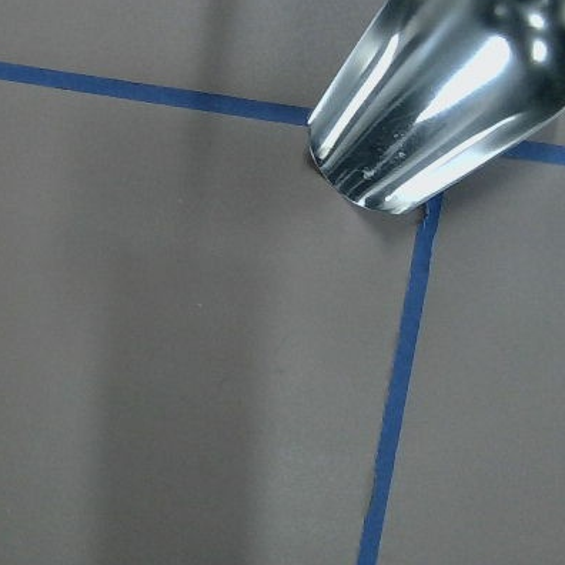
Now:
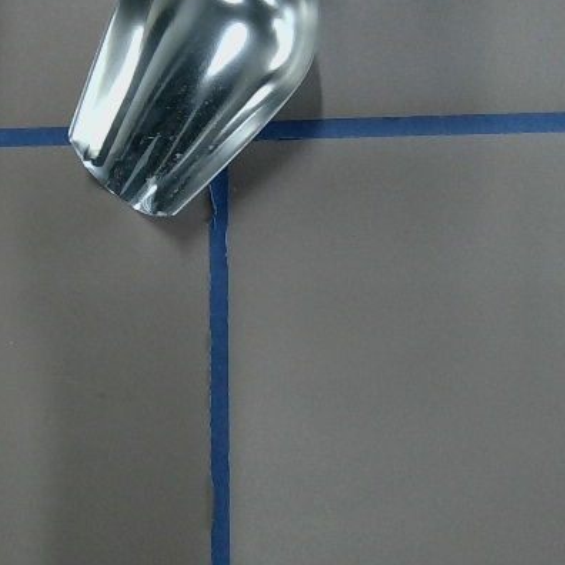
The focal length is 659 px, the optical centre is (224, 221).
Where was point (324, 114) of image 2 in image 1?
[556, 140]
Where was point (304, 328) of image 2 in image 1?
[495, 346]
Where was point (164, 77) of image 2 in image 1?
[414, 77]
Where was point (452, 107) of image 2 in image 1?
out of view
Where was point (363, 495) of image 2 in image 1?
[521, 514]
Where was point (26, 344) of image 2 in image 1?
[214, 309]
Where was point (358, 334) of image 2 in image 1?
[548, 361]
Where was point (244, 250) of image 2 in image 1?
[449, 259]
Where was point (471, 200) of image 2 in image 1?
out of view
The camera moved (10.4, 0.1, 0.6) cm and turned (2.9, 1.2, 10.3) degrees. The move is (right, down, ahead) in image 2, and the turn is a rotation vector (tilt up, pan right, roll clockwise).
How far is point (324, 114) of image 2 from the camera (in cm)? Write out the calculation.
Match in image 1: (556, 140)
Lens distortion: small
Corrected for the turn = (556, 140) rotated by (-2.9, -1.2, -10.3) degrees = (520, 118)
Parallax in x = 520 - 324 = 196 px
Pixels from centre = 520 - 224 = 296 px
Depth = (focal length · move right - pixels from centre · move ahead) / parallax = (659 · 10.4 - 296 · 0.6) / 196 = (6853.6 - 177.6) / 196 = 6676 / 196 = 34.1 cm
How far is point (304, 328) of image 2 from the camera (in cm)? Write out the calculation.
Match in image 1: (495, 346)
Lens distortion: small
Corrected for the turn = (495, 346) rotated by (-2.9, -1.2, -10.3) degrees = (502, 330)
Parallax in x = 502 - 304 = 198 px
Pixels from centre = 502 - 224 = 278 px
Depth = (focal length · move right - pixels from centre · move ahead) / parallax = (659 · 10.4 - 278 · 0.6) / 198 = (6853.6 - 166.8) / 198 = 6686.8 / 198 = 33.8 cm
